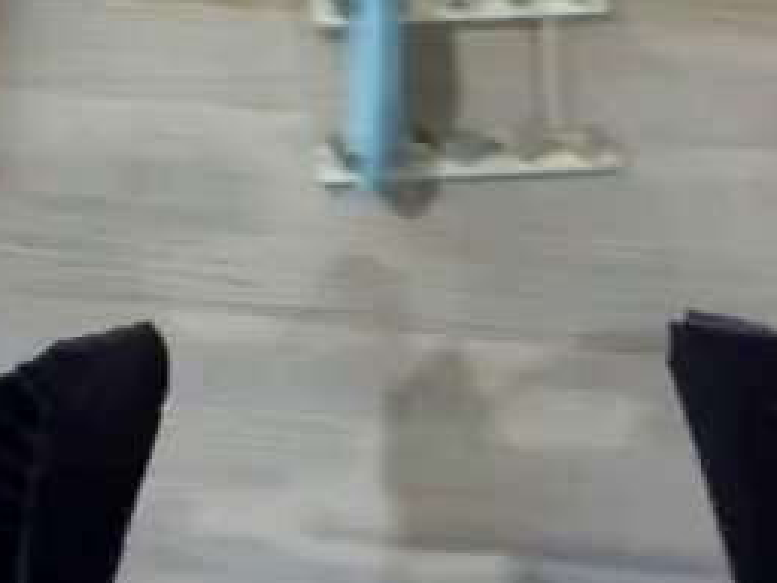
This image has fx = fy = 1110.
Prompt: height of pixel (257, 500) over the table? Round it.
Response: 0 cm

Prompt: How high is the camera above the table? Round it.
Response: 47 cm

